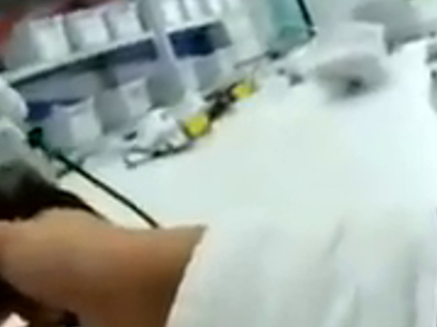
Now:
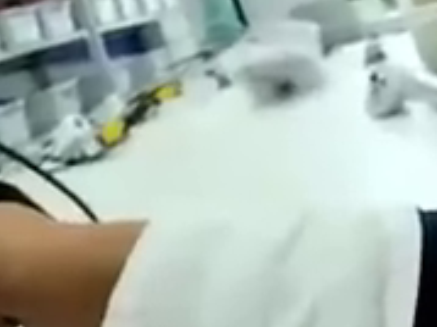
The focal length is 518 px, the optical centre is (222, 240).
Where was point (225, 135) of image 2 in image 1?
[301, 128]
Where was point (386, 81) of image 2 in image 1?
out of view
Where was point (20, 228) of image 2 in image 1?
moved
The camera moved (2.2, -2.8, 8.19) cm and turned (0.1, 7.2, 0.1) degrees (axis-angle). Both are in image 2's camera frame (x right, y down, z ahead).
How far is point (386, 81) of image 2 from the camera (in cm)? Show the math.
In image 1: out of view, so can't triangulate
Estimated depth ~ 54.7 cm
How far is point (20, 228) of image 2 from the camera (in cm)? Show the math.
In image 1: it moved, so can't triangulate
Estimated depth ~ 20.6 cm
